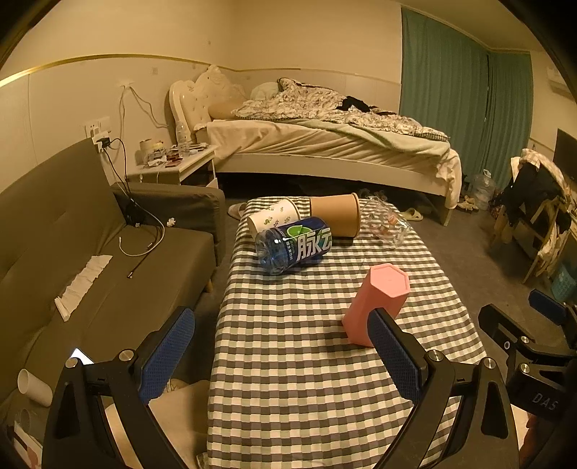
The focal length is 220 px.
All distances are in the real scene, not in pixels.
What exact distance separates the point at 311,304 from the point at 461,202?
247.0cm

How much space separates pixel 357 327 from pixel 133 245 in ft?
2.696

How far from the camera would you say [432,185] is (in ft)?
4.229

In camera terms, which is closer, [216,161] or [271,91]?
[216,161]

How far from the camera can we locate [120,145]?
86.4 cm

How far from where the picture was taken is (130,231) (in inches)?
31.35

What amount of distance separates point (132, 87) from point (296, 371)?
57.97 inches

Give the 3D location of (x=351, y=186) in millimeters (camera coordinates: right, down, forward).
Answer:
(566, -486, 1669)

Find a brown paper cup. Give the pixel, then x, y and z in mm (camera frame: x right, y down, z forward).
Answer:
(337, 214), at (101, -57, 384)

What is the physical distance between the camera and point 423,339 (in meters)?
0.248

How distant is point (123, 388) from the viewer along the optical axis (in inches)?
1.77

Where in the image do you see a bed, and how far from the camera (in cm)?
(324, 144), 129.3 cm

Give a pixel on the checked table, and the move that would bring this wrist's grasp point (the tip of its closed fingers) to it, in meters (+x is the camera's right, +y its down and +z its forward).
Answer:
(306, 342), offset (0.033, 0.085, 0.129)

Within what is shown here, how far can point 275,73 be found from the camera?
7.101ft

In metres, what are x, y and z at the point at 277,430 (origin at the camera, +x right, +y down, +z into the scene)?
(-0.003, 0.189, 0.170)

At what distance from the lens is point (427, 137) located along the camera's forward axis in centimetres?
114.7

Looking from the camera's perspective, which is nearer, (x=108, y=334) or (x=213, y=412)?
(x=213, y=412)

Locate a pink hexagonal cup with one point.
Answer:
(378, 299)

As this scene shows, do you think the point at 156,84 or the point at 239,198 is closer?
the point at 156,84

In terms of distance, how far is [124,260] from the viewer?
2.151 ft

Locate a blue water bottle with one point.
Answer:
(294,243)

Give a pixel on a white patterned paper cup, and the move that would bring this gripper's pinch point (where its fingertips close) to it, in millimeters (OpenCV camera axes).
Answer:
(274, 216), offset (-11, -87, 251)

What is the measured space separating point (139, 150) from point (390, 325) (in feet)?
4.703
